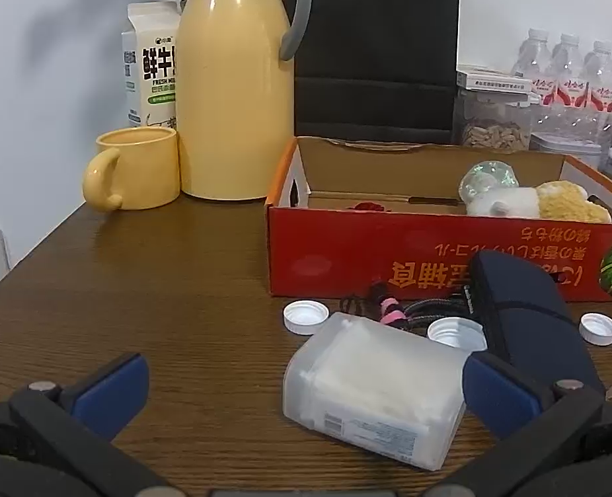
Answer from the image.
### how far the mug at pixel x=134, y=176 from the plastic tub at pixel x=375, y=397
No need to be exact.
Just about 40 centimeters.

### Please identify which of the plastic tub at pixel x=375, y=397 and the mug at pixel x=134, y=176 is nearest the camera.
The closer one is the plastic tub.

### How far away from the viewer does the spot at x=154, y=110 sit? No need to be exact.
59 centimeters from the camera.

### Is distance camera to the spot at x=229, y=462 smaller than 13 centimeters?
no

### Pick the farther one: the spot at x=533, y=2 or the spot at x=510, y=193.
It's the spot at x=533, y=2.

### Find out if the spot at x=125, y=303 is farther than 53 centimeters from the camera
no

